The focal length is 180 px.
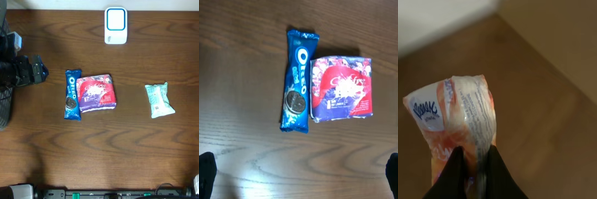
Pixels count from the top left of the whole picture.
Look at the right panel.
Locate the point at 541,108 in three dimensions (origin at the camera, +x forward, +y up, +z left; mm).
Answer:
(413, -20, -97)

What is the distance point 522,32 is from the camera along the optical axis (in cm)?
49.5

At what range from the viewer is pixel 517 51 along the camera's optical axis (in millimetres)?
467

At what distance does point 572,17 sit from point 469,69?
249 mm

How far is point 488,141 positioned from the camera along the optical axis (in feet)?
0.280

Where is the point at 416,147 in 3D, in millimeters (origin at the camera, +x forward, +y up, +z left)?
(290, -82, 138)

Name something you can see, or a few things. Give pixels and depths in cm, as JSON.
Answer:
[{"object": "orange-and-white Kleenex tissue pack", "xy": [455, 113], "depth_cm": 8.0}]

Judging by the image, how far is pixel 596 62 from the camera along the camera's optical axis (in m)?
0.434

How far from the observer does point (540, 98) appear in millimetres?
425

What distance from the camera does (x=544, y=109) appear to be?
0.415 meters

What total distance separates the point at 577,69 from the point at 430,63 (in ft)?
1.150

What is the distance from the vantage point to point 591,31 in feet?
1.325

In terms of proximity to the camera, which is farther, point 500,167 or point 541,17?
point 541,17

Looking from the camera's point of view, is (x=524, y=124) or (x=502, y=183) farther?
(x=524, y=124)

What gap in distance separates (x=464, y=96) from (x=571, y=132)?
37.8 cm

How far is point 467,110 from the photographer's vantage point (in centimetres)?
8.1

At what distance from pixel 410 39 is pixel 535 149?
336 millimetres

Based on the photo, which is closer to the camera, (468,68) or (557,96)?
(468,68)
